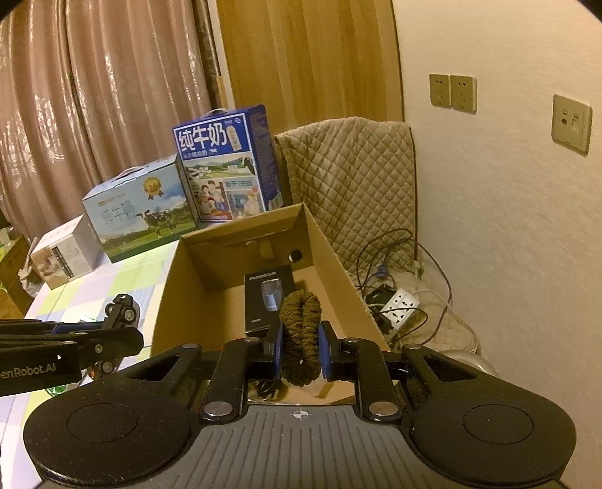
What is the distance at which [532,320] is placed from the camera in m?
0.471

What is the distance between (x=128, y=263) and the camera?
64.6 cm

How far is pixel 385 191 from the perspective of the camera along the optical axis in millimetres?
816

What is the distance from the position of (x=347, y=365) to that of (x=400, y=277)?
890 millimetres

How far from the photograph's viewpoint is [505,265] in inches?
21.27

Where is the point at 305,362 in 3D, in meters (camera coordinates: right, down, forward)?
(0.002, 0.047, 0.125)

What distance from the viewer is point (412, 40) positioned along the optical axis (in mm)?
562

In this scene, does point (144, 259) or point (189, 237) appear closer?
point (189, 237)

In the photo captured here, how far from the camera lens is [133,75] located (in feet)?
3.560

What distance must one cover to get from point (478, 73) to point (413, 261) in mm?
665

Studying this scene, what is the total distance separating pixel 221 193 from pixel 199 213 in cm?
10.9

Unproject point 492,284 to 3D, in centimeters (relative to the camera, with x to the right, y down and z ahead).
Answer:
(49.4, 6.0, 60.0)

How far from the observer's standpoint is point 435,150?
682mm

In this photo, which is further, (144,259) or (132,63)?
(132,63)

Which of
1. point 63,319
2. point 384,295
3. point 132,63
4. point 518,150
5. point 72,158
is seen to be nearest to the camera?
point 518,150

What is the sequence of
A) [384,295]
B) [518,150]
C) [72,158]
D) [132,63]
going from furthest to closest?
1. [72,158]
2. [132,63]
3. [384,295]
4. [518,150]

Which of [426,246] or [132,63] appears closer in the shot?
[426,246]

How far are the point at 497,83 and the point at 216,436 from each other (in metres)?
0.676

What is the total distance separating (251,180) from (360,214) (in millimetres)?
362

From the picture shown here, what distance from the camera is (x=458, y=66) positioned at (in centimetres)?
46.4

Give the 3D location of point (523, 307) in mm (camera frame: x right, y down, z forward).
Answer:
(522, 109, 501)

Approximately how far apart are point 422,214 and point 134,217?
85.3 cm

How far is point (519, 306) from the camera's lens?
1.684ft
